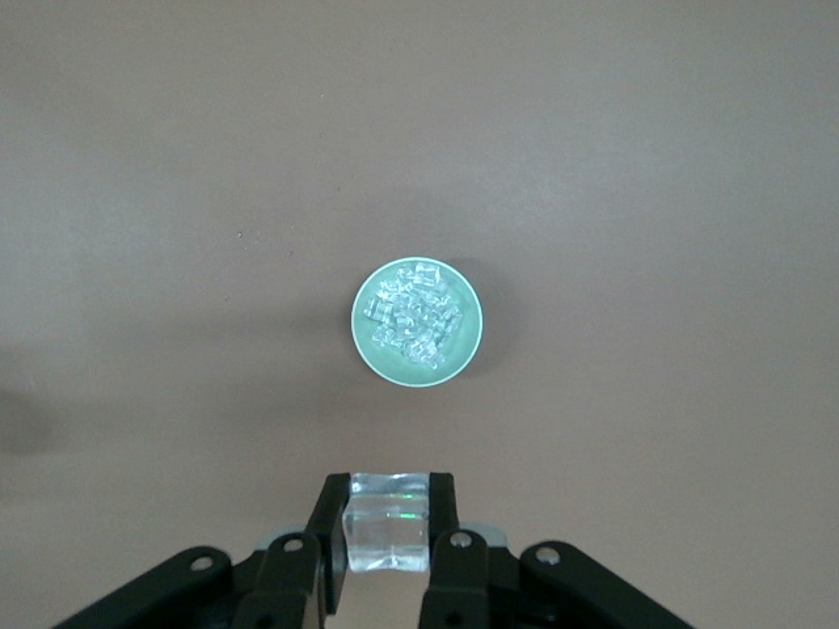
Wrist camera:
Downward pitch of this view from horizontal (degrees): 81°
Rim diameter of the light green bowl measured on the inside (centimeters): 12.6cm
